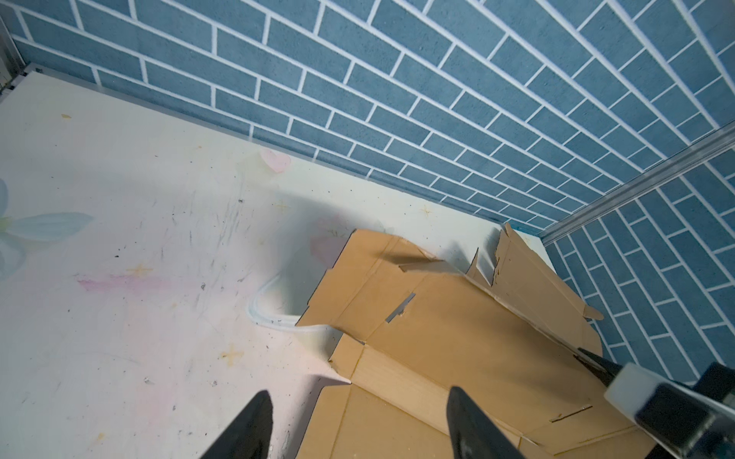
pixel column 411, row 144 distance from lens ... 52.4 centimetres.
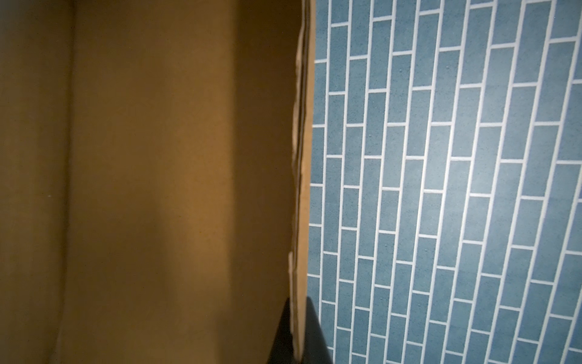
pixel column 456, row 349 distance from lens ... 46.6 centimetres.
